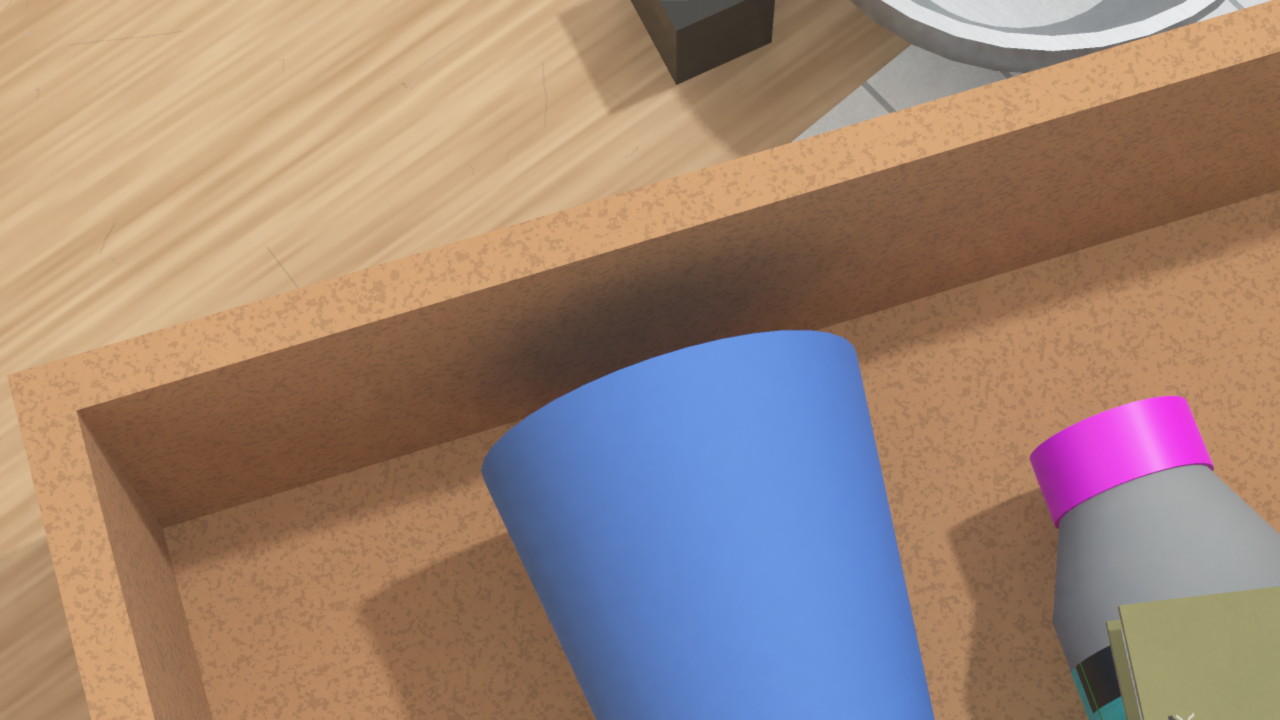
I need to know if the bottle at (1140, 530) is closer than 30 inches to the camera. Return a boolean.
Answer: True
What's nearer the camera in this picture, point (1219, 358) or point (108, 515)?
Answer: Point (108, 515).
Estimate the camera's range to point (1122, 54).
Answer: 16.5 inches.
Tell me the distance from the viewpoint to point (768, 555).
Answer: 15.8 inches.
